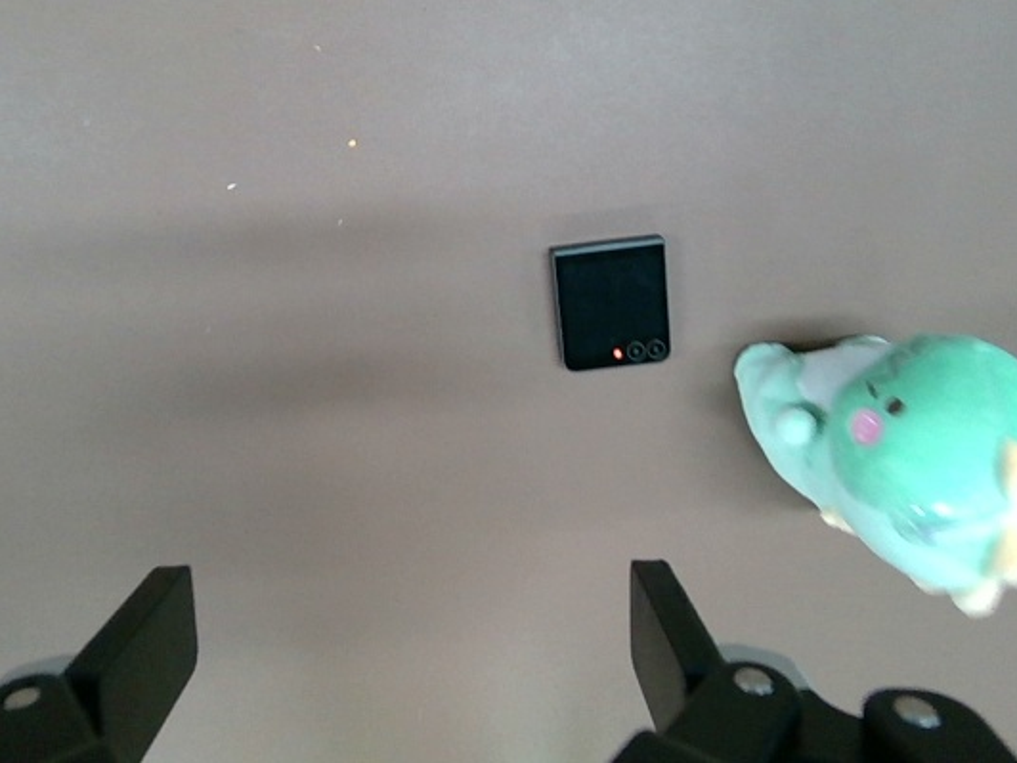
Q1. In standard image coordinates, where y grows downward, which of the black phone or the green plush toy has the larger y value?
A1. the green plush toy

Q2. If a crop box centered on the green plush toy were slid until it was centered on the black phone, would it slide right or left?
A2. left

Q3. To move the green plush toy away from the middle of the image, do I slide it left or right?
A3. right

